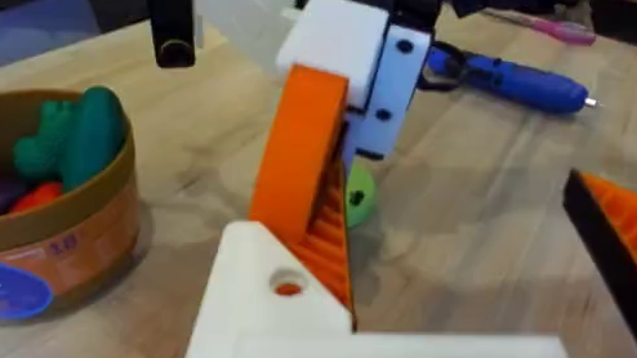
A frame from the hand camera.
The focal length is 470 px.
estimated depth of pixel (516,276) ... 370 mm
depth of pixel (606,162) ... 505 mm
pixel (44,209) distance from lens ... 258 mm
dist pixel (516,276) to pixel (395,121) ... 219 mm
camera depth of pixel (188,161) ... 453 mm
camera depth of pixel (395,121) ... 222 mm
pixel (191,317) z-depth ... 324 mm
